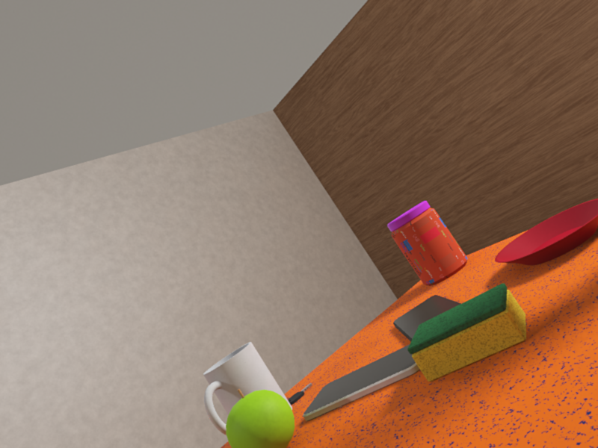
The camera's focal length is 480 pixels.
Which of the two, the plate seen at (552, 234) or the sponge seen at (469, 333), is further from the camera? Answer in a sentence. My answer is the plate.
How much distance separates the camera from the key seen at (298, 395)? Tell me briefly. Around 25.4 in.
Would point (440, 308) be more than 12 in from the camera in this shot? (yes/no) yes
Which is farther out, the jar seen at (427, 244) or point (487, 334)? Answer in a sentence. I think the jar seen at (427, 244).
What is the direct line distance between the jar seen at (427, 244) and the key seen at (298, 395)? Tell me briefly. 12.6 in or so.
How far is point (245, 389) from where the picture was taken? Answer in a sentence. I'd estimate 23.0 in.
